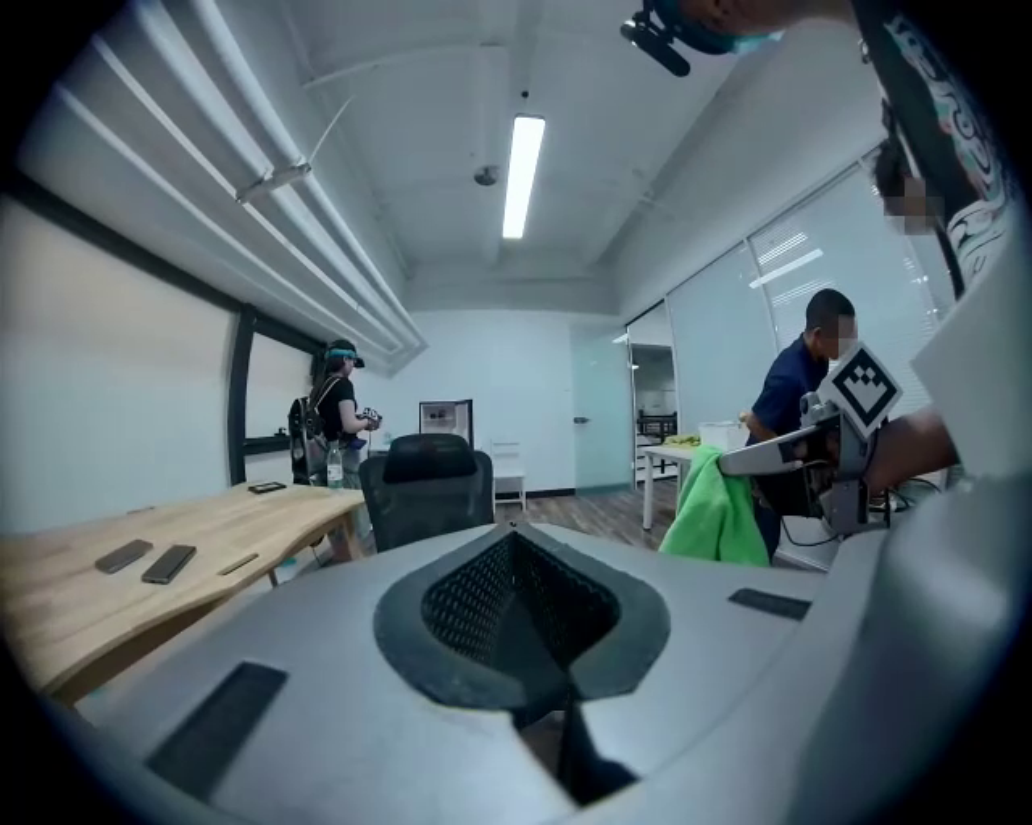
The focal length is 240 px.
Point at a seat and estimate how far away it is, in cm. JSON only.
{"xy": [428, 489], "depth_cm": 86.1}
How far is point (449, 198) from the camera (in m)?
1.986
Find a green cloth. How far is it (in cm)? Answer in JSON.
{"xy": [715, 526], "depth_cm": 18.6}
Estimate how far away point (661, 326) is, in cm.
309.5
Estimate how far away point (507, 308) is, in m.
3.097
